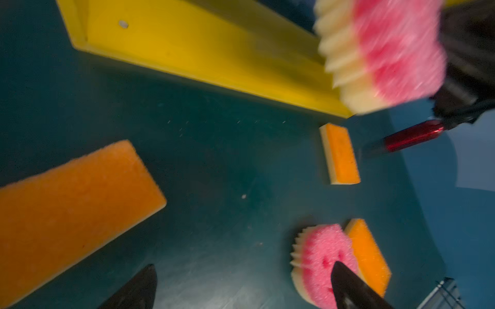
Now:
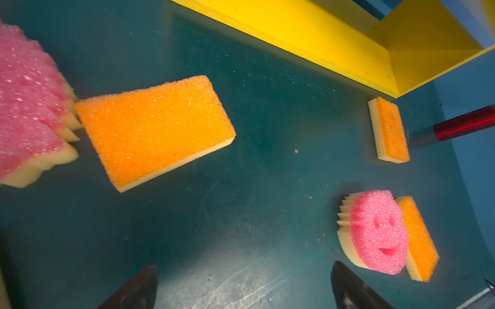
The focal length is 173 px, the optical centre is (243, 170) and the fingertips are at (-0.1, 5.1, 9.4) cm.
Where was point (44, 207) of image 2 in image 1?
out of view
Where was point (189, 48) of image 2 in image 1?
[111, 104]
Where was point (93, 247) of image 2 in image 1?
out of view
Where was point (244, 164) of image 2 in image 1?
[182, 226]
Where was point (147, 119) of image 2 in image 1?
[44, 212]
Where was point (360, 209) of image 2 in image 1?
[309, 251]
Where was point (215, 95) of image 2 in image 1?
[139, 161]
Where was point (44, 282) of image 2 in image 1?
out of view
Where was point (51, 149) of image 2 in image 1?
out of view
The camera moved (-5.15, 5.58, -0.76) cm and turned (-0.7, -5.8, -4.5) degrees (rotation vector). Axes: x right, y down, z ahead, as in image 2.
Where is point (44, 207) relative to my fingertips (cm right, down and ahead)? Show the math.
Same point in image 1: out of view, so can't triangulate
Depth by eye ≈ 12.0 cm
Right of the camera ≈ -13.8 cm
Down from the camera ≈ 2.3 cm
From the fingertips = (right, down, depth) − fingertips = (-13.8, 2.3, 12.0) − (-0.1, 5.1, 9.4) = (-13.7, -2.8, 2.6) cm
Between the fingers? no
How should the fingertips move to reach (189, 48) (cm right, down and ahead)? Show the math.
Same point in image 1: (111, 104)
Lens distortion: small, but non-square pixels can throw off triangulation
Depth by eye ≈ 20.2 cm
Right of the camera ≈ -6.4 cm
Down from the camera ≈ -13.3 cm
From the fingertips = (right, down, depth) − fingertips = (-6.4, -13.3, 20.2) − (-0.1, 5.1, 9.4) = (-6.3, -18.4, 10.8) cm
Between the fingers? no
